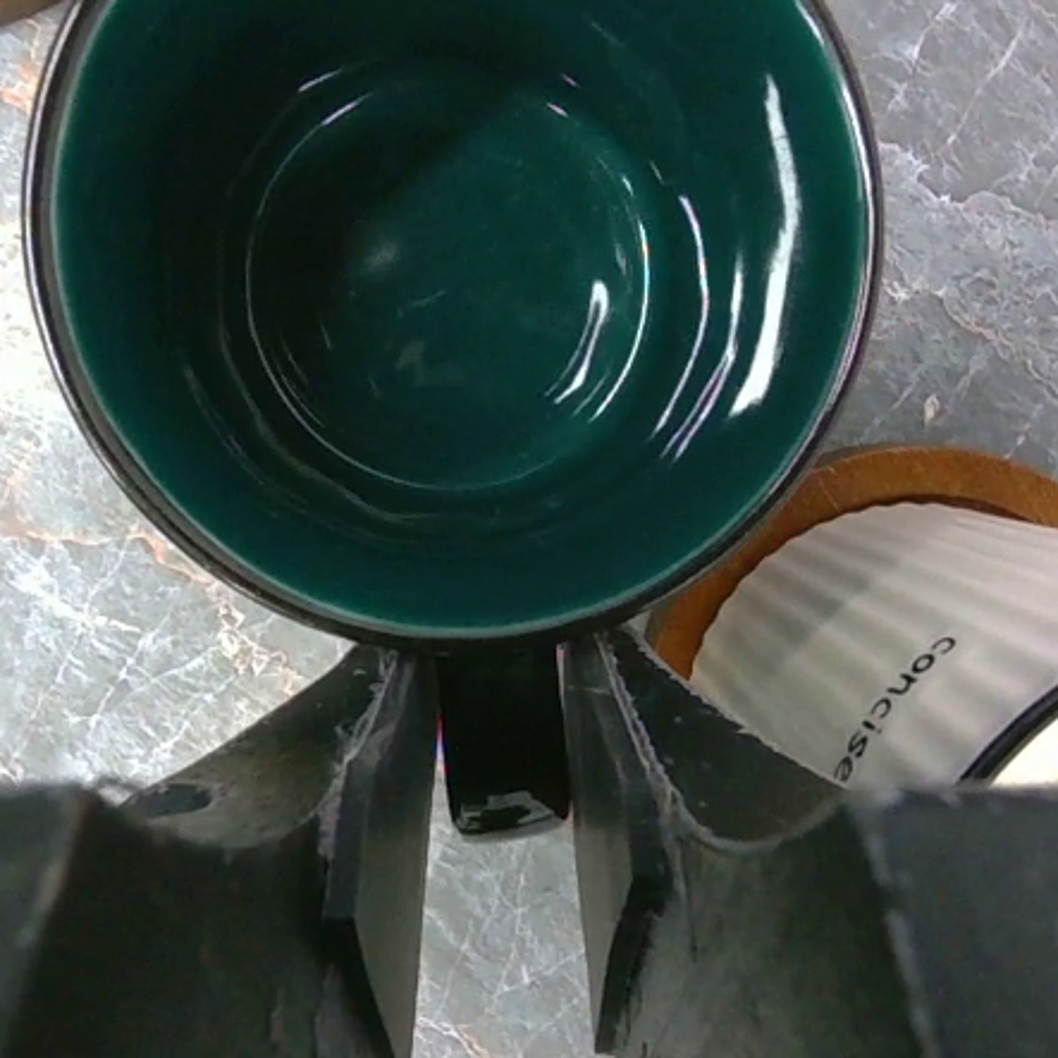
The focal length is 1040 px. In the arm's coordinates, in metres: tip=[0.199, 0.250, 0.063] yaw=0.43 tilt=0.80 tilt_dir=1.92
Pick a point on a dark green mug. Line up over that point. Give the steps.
Dark green mug: at (452, 161)
Spot straight below the gripper: (502, 604)
Error right in the image: about -0.007 m
Error up in the image: about 0.062 m
Image right, in the arm's axes = (cos(yaw), sin(yaw)) = (cos(0.43), sin(0.43)) = (0.909, 0.417)
Image up, in the arm's axes = (-sin(yaw), cos(yaw)) = (-0.417, 0.909)
Move = error right * image right + error up * image up = -0.007 * (0.909, 0.417) + 0.062 * (-0.417, 0.909) = (-0.032, 0.053) m
New position = tip + move = (0.199, 0.250) + (-0.032, 0.053) = (0.167, 0.303) m
Distance to move = sqrt((-0.032)^2 + 0.053^2) = 0.062 m
Lined up before the move (within 0.02 m)? 0.062 >= 0.02, so no
